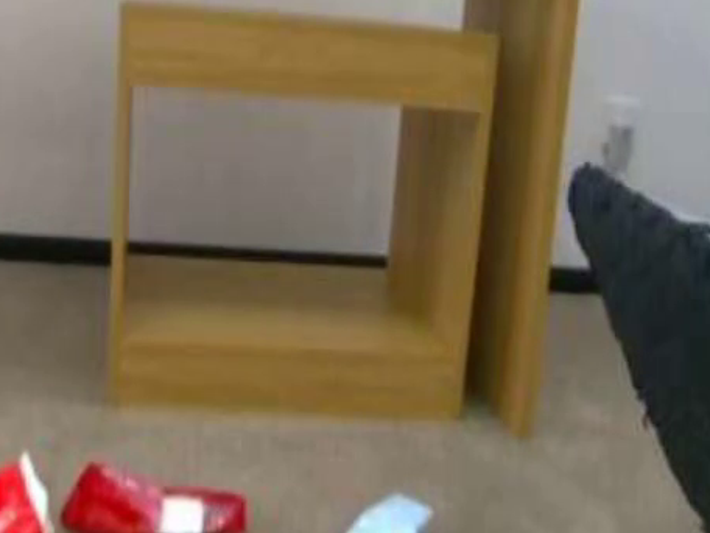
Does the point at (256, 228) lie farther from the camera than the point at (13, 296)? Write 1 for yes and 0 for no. 1
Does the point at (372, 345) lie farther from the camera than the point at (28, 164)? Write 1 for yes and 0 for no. 0
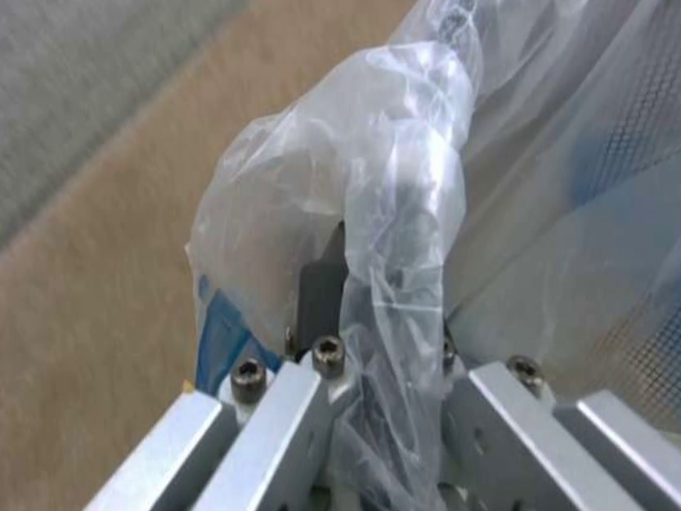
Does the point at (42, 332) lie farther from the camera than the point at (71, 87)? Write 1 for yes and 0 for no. 0
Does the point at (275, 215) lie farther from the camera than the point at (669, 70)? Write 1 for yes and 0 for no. 0
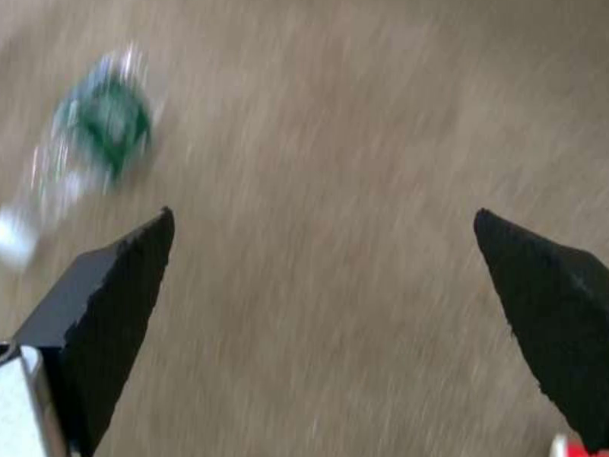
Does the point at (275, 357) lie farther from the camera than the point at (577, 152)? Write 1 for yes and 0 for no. 0
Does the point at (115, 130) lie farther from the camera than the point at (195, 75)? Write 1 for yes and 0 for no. 0
